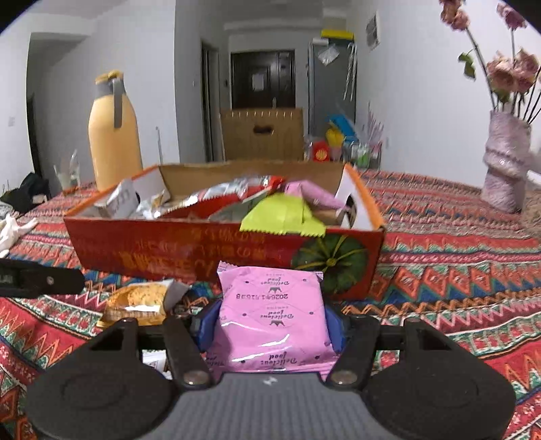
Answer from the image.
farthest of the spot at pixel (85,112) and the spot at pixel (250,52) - The spot at pixel (250,52).
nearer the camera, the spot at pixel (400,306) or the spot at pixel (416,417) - The spot at pixel (416,417).
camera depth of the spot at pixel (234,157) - 108.9 centimetres.
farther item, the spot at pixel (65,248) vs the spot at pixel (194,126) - The spot at pixel (194,126).
